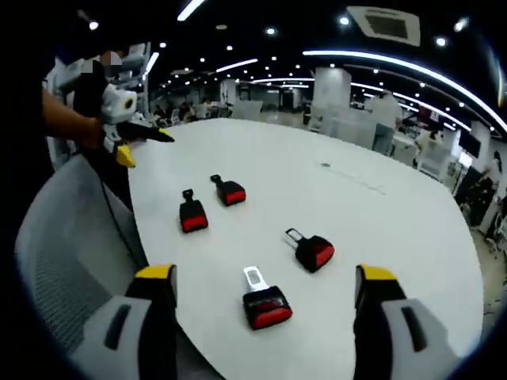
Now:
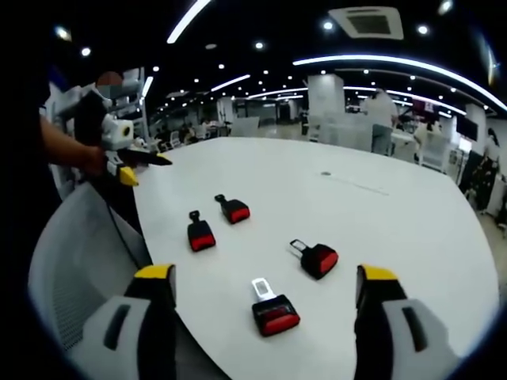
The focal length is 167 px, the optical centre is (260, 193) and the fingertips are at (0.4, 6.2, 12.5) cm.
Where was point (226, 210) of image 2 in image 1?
[221, 192]
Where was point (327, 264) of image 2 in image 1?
[323, 258]
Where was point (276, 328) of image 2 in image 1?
[268, 321]
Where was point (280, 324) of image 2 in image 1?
[272, 317]
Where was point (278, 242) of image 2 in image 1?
[273, 230]
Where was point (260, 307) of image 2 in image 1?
[251, 298]
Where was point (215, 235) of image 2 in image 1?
[208, 216]
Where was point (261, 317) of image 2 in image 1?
[252, 309]
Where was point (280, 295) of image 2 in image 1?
[272, 286]
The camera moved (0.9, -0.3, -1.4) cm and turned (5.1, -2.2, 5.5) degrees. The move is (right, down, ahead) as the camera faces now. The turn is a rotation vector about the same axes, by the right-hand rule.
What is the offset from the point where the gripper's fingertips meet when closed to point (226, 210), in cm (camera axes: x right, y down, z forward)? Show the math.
In image 1: (221, 192)
Lens distortion: small
With the camera's turn undone = (221, 192) rotated by (-5.1, 2.2, -5.5) degrees = (228, 210)
Shift in x = 228 - 226 = 2 px, too small to triangulate
Depth by eye: about 37.8 cm
Right of the camera: about -7.8 cm
Down from the camera: about 4.0 cm
Offset = (right, down, depth) - fingertips = (-7.8, 4.0, 37.8) - (0.4, 6.2, 12.5) = (-8.2, -2.2, 25.3) cm
Between the fingers? no
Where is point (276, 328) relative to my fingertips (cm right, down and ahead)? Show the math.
In image 1: (268, 321)
Lens distortion: too large to triangulate
Depth by eye: about 14.7 cm
Right of the camera: about 1.9 cm
Down from the camera: about 15.6 cm
Offset = (right, down, depth) - fingertips = (1.9, 15.6, 14.7) - (0.4, 6.2, 12.5) = (1.5, 9.4, 2.2) cm
Between the fingers? no
